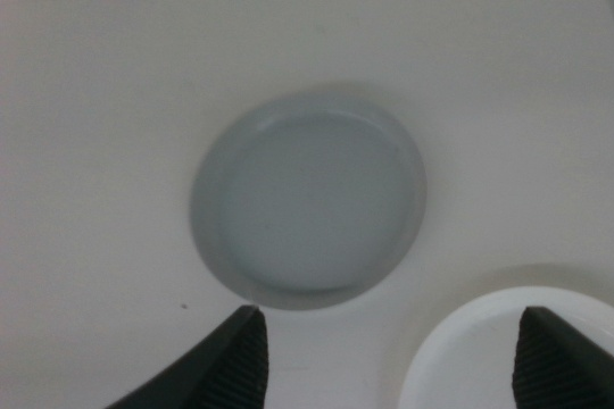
- To drag the white bowl at pixel x=478, y=358 away from the centre of the photo, which way should it be pulled, left or right?
- Right.
- Which way, left or right, should the robot turn its wrist to bring the white bowl at pixel x=478, y=358 to the middle of the picture?
- Right.
